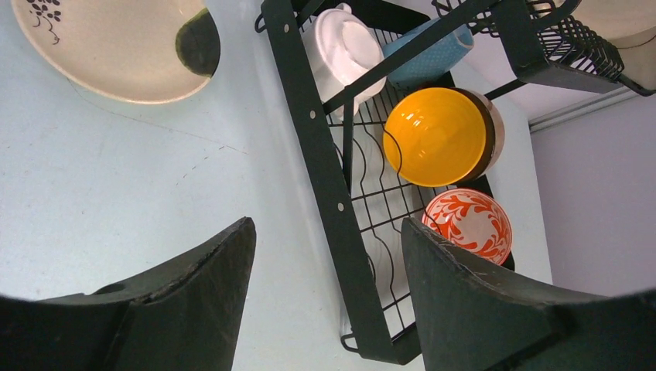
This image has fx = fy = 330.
Q: which is closer to the gripper fingertips, the red-patterned bowl near column 466, row 216 or the rack near column 365, row 196?
(A) the red-patterned bowl (B) the rack
A: (B)
Q: Is the yellow bowl near column 433, row 137 located up or down from the blue mug near column 422, row 69, as seen in the picture?
(A) down (B) up
A: (A)
Q: In this image, should the gripper shift left or right to widen the gap between itself and the yellow bowl near column 433, row 137?
(A) left (B) right
A: (A)
